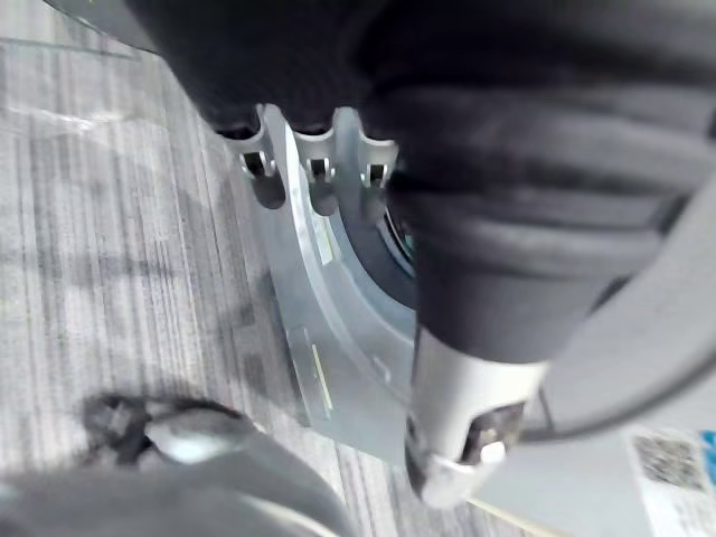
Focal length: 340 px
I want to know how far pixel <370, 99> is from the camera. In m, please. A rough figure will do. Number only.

0.06

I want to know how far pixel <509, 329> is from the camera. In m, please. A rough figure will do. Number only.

0.06

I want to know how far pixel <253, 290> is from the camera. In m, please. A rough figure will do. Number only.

0.58

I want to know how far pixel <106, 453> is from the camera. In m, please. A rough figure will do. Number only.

0.44

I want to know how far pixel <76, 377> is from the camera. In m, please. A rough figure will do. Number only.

0.45

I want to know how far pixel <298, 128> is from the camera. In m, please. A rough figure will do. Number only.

0.12

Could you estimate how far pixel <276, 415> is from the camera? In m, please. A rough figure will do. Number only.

0.55

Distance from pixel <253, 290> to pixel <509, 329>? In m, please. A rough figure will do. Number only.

0.57

